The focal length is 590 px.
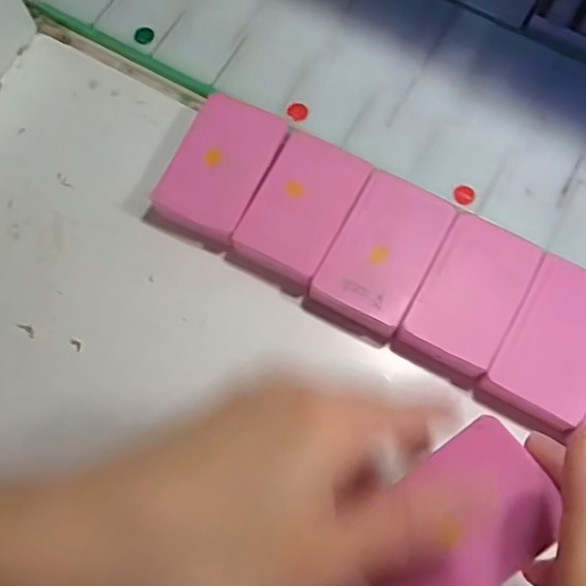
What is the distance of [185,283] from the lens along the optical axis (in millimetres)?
294

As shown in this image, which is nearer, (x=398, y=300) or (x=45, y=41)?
(x=398, y=300)

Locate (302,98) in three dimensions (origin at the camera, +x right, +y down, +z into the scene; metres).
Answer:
(0.006, -0.101, 0.319)

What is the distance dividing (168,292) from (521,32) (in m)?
0.243

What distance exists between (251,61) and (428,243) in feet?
0.467

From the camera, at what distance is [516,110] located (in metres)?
0.314

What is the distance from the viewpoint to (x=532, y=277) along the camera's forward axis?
0.271 meters

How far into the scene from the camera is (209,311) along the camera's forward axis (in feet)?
0.951

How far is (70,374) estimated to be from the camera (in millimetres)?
278

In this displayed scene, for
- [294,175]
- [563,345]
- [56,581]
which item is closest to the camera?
[56,581]

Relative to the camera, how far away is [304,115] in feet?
1.038

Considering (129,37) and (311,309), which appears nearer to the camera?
(311,309)

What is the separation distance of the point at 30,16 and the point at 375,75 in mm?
189

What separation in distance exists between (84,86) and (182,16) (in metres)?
0.067

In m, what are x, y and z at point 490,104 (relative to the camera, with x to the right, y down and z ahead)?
(0.104, -0.098, 0.315)

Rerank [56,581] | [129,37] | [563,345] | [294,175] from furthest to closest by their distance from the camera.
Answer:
[129,37]
[294,175]
[563,345]
[56,581]

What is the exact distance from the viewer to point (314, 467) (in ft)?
0.519

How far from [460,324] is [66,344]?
0.601ft

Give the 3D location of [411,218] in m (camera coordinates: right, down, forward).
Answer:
(0.056, -0.035, 0.282)

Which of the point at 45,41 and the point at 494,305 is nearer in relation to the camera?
the point at 494,305

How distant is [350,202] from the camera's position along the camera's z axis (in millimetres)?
286

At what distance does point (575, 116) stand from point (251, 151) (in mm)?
170

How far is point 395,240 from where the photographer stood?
279 millimetres
